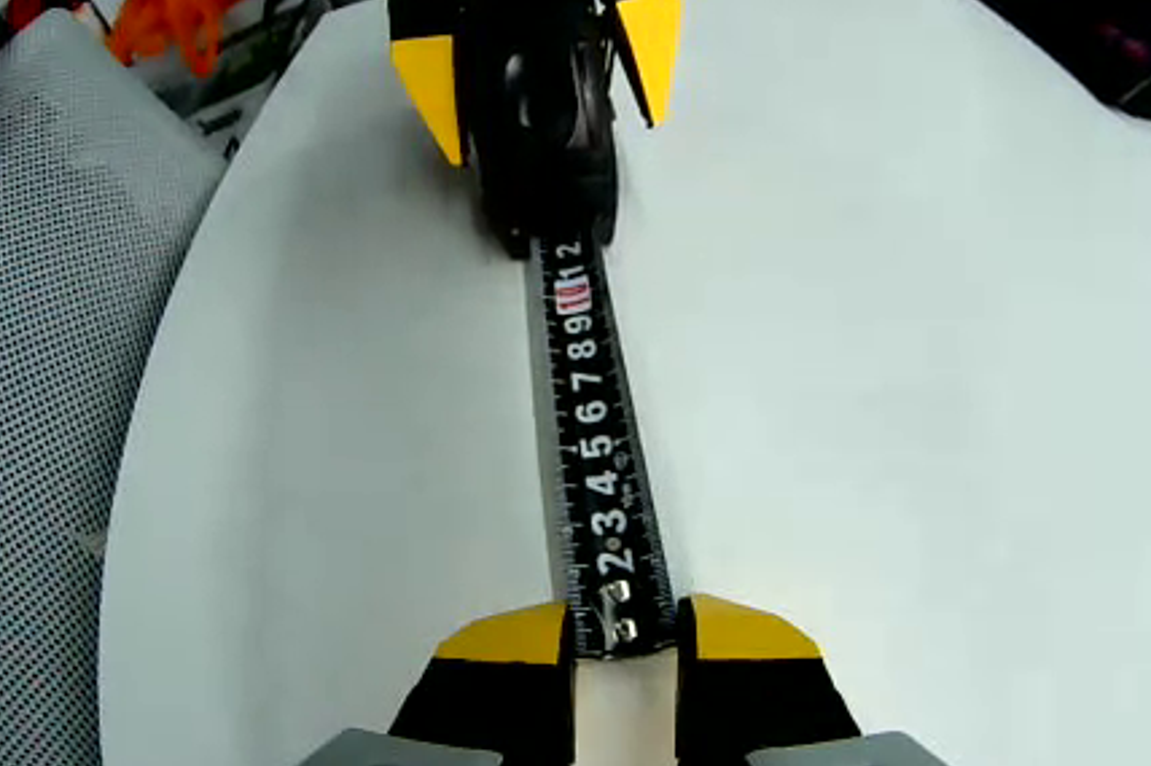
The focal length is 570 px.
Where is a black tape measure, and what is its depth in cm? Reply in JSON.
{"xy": [611, 544], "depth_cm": 12.4}
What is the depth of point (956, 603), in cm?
12.0
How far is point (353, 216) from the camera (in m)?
0.23
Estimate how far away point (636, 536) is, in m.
0.12
